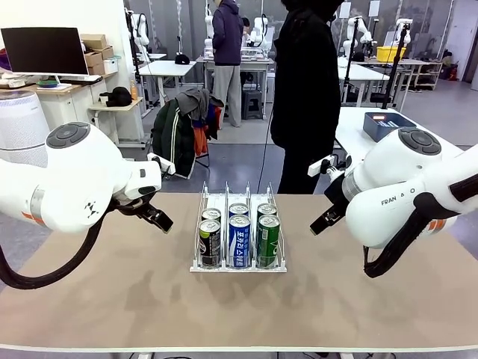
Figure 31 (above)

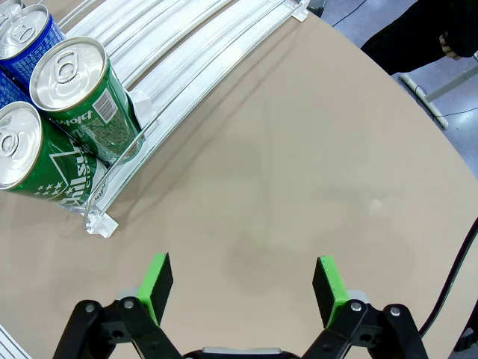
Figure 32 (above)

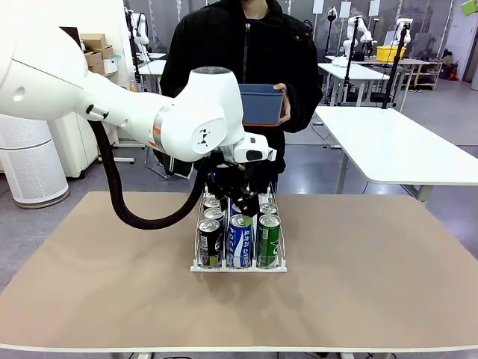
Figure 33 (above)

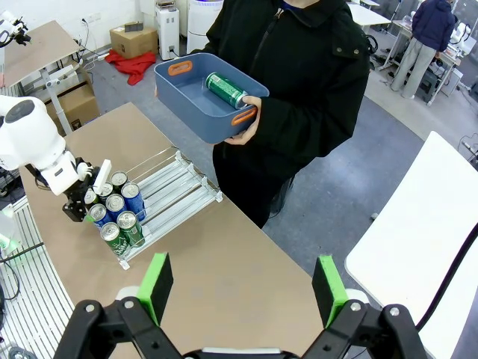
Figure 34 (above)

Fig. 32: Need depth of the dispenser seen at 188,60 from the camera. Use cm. Approximately 27.7cm.
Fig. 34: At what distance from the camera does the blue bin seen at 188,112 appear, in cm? Approximately 60.7cm.
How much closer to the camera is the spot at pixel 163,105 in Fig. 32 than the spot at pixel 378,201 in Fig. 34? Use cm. 176.8cm.
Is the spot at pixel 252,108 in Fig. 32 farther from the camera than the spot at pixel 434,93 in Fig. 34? No.
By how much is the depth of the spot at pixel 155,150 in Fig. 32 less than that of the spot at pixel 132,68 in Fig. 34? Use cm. 236.3cm.
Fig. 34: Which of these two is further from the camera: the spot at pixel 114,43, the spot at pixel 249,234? The spot at pixel 114,43.
